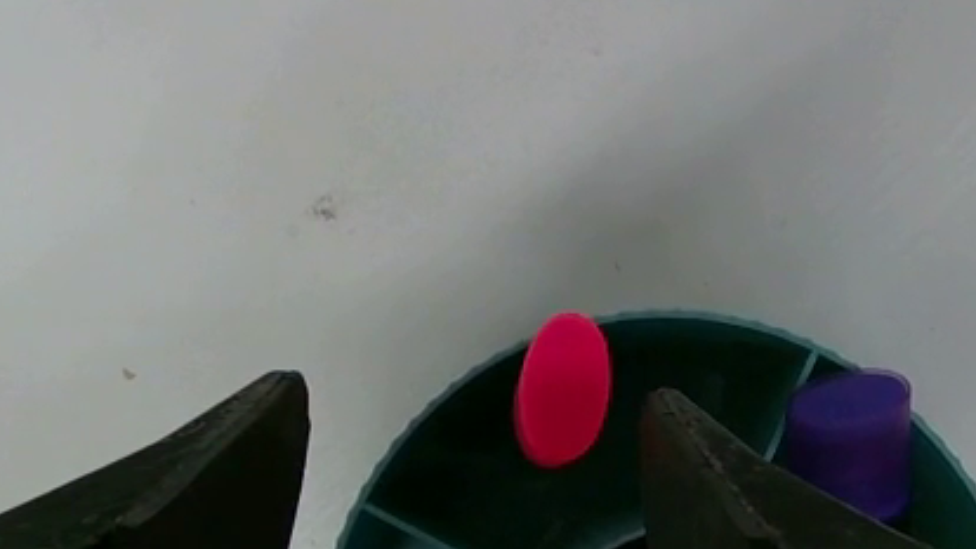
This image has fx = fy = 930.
| sensor-to-purple cap distance (cm) | 18.7 |
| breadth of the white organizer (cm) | Not found |
